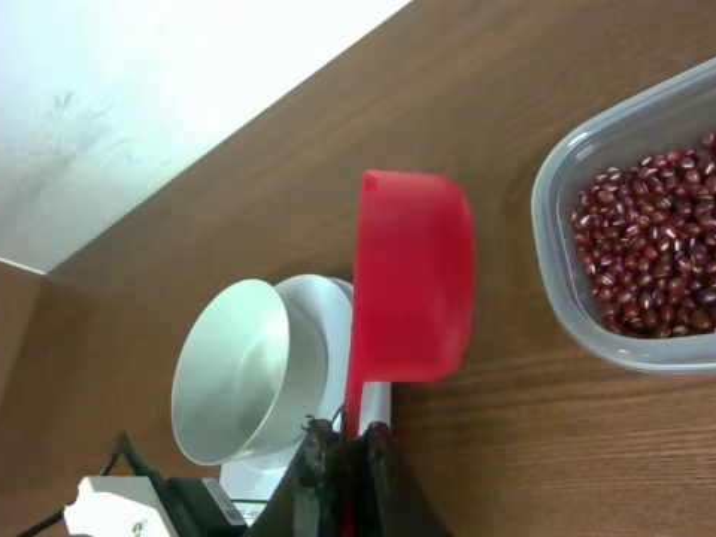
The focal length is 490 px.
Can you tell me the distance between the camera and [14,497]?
67.2 cm

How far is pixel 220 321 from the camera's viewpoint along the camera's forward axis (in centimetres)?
35.5

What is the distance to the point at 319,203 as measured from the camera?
1.520ft

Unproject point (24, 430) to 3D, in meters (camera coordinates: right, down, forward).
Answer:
(-0.517, 0.251, 0.745)

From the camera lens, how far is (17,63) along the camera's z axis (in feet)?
1.849

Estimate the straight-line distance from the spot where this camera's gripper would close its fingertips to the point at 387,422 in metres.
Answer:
0.217

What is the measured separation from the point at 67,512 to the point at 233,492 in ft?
0.573

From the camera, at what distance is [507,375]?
277 mm

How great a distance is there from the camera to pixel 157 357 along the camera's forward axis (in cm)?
55.6

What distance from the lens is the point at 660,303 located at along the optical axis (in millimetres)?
199

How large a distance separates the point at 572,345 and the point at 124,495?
22.7cm

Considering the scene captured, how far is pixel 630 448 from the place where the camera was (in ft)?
0.738

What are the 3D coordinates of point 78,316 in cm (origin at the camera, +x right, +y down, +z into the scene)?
(-45.1, 7.8, 77.8)

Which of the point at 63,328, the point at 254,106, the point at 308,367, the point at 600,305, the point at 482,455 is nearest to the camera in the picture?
the point at 600,305

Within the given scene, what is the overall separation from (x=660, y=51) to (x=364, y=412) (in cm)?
28.7

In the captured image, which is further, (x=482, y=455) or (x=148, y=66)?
(x=148, y=66)

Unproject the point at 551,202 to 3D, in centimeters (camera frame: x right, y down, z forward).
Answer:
(8.8, -3.0, 22.0)

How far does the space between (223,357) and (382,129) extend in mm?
245

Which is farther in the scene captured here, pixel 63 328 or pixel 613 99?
pixel 63 328

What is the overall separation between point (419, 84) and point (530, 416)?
30.3 centimetres

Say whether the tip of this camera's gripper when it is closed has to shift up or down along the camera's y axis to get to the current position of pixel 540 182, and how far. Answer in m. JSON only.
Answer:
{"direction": "up", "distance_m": 0.074}

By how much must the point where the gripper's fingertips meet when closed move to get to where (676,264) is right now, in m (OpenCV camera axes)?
(0.132, -0.036, 0.104)

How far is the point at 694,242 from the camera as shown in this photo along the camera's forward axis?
199mm

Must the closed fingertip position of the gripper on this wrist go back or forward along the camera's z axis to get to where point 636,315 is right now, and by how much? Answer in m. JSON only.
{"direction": "forward", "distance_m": 0.106}

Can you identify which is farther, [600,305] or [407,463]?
[407,463]

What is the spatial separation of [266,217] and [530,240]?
0.301 metres

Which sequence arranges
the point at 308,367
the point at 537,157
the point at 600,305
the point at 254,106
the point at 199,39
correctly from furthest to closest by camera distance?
the point at 254,106
the point at 199,39
the point at 537,157
the point at 308,367
the point at 600,305
